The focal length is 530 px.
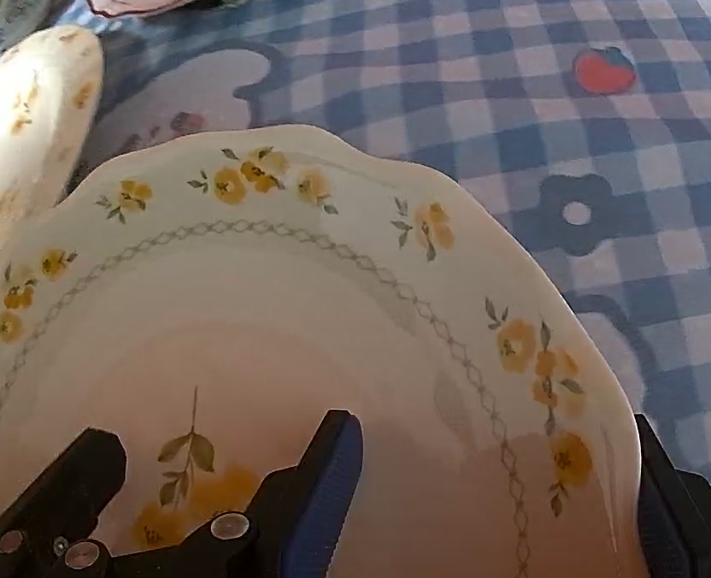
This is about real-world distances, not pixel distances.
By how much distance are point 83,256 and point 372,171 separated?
3.88 inches

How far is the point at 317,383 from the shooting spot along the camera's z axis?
0.431 ft

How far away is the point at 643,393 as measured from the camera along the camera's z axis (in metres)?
0.125

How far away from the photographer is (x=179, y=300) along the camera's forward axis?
0.150 meters

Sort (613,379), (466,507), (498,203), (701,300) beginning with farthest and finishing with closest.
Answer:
(498,203), (701,300), (466,507), (613,379)

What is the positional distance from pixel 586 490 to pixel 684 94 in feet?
0.488

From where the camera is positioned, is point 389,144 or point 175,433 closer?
point 175,433

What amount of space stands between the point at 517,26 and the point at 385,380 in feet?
0.488

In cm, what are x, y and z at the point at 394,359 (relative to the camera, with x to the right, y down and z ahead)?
(0.9, 1.6, 12.3)

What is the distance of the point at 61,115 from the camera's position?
19.4 cm

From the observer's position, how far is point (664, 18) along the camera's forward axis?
6.57 inches

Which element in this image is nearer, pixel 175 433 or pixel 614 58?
pixel 175 433

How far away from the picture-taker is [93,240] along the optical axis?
152 millimetres

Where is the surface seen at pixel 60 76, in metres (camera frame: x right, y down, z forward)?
(-0.150, -0.099, 0.213)

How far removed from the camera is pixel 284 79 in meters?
0.202

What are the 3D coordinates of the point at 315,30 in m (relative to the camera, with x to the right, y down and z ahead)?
(-0.022, -0.111, 0.211)

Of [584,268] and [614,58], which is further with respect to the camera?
[614,58]

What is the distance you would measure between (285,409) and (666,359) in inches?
4.11

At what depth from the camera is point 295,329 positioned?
0.137 m

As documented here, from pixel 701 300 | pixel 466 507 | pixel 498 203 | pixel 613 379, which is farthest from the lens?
pixel 498 203

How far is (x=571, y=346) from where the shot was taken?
0.088m

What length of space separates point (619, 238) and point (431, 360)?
2.87 inches
